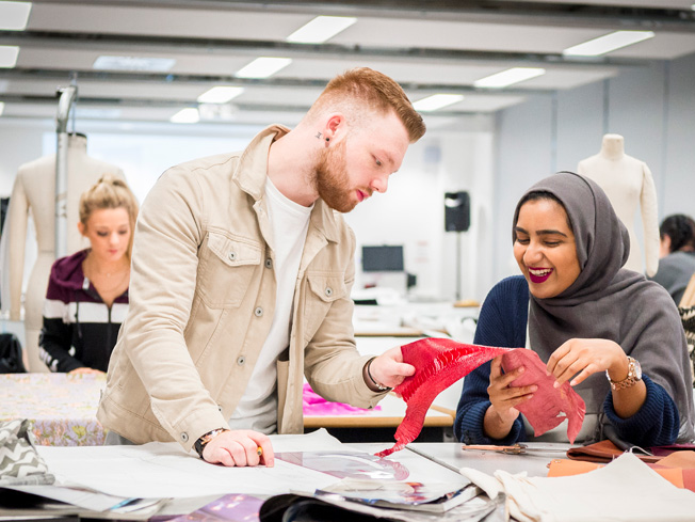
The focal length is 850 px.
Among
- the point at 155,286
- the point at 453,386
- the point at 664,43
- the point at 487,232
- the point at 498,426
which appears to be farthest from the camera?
the point at 487,232

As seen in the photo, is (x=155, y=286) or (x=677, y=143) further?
(x=677, y=143)

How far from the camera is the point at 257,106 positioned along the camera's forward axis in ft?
40.4

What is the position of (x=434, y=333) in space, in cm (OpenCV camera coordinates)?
(58, 48, 562)

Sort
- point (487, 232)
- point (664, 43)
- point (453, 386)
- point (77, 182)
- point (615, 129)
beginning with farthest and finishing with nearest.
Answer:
1. point (487, 232)
2. point (615, 129)
3. point (664, 43)
4. point (77, 182)
5. point (453, 386)

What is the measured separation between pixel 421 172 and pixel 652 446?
1387cm

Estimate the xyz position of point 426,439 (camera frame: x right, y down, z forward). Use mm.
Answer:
(283, 634, 3025)

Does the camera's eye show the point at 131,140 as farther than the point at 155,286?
Yes

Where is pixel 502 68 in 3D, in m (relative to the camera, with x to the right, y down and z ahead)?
(1.72, -2.13, 9.43)

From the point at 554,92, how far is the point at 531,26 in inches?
155

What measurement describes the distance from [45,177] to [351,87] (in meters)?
3.49

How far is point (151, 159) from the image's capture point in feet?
49.0

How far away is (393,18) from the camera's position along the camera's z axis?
23.8 feet

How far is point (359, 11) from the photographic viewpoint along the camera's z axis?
7.04m

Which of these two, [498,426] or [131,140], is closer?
[498,426]

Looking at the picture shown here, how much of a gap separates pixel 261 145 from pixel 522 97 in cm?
978

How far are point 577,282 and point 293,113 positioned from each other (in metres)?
11.3

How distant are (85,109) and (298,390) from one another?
11.5 metres

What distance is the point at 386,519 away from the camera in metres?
1.32

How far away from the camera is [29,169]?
502 centimetres

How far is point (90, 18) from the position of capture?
736 centimetres

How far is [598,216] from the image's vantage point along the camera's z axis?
87.5 inches

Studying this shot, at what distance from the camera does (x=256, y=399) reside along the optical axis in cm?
208
